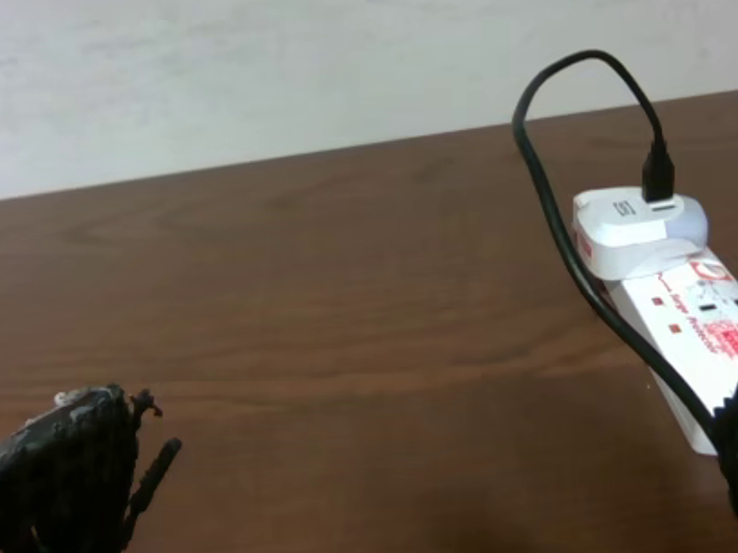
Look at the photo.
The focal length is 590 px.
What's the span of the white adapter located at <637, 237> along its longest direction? roughly 2.9 in
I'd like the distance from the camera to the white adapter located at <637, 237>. roughly 12.8 in
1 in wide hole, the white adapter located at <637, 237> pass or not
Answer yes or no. no
